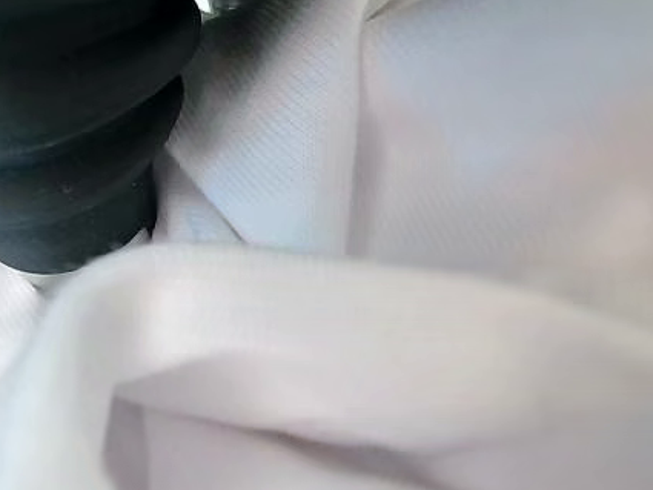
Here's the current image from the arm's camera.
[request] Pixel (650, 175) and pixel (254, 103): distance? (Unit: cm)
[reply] My estimate is 5.9 cm.
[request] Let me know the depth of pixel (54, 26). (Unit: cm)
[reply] Its depth is about 4.3 cm.
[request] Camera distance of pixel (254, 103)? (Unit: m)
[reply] 0.067 m, roughly.
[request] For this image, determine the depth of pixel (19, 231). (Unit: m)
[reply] Approximately 0.062 m.
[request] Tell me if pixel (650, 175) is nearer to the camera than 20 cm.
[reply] Yes.
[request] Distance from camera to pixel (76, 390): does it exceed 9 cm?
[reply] No.
